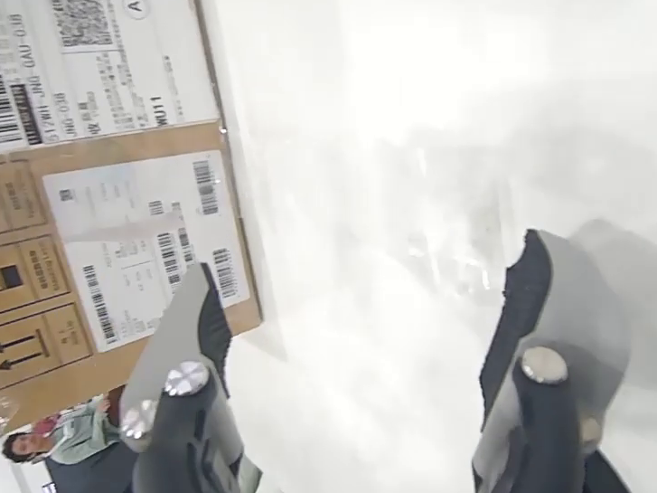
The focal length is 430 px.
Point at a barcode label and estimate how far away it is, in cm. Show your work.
Pixel: (89, 270)
Endpoints: (87, 265), (111, 342)
Size in the image = sqrt((111 - 87)^2 + (342 - 265)^2) = 81 px
Real size: about 4.5 cm
Depth = focal length * real size / size in the image = 430 * 4.5 / 81 = 23.9 cm
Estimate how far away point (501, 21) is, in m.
0.116
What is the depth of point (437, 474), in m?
0.204
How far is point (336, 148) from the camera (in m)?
0.191
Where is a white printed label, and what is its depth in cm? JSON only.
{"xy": [29, 65], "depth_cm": 19.8}
